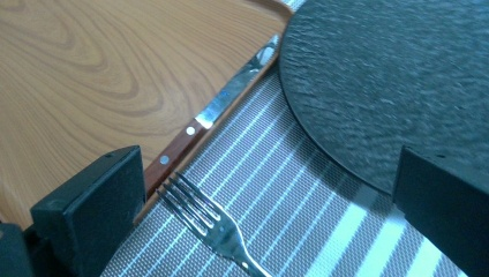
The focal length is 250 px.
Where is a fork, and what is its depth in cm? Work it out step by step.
Pixel: (210, 222)
Opposite edges: (204, 243), (230, 217)
Apparent span = √((230 - 204)² + (243 - 217)²) = 37 px
Real span ≈ 2.3 cm
Depth = focal length × real span / apparent span = 250 × 2.3 / 37 = 15.5 cm
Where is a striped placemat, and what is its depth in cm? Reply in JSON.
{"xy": [300, 191], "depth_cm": 17.0}
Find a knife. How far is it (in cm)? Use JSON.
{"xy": [216, 115], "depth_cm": 18.8}
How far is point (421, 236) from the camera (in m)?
0.15
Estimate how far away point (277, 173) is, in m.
0.18
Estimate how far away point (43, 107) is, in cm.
20.9
